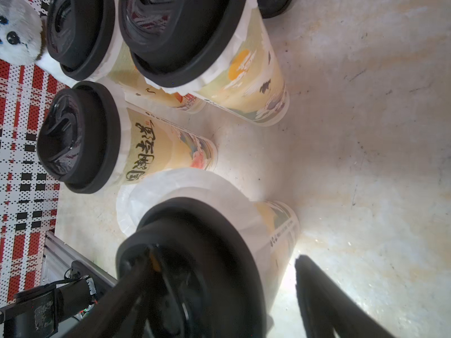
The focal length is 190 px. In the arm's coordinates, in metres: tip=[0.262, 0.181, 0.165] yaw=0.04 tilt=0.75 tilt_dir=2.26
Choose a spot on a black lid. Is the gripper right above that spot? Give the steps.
Black lid: pixel (80, 22)
Where the gripper would land: (223, 274)
Gap right in the image ≈ -0.121 m
Gap up in the image ≈ 0.165 m
Image right, in the arm's axes = (cos(yaw), sin(yaw)) = (cos(0.04), sin(0.04)) = (0.999, 0.040)
Image up, in the arm's axes = (-sin(yaw), cos(yaw)) = (-0.040, 0.999)
Move = gap right · image right + gap up · image up = -0.121 · (0.999, 0.040) + 0.165 · (-0.040, 0.999) = (-0.127, 0.160) m
Target = tip + move = (0.262, 0.181) + (-0.127, 0.160) = (0.135, 0.341) m
Distance to move = √((-0.127)² + 0.160²) = 0.204 m
Lined up (within 0.02 m)? 0.204 ≥ 0.02, so no
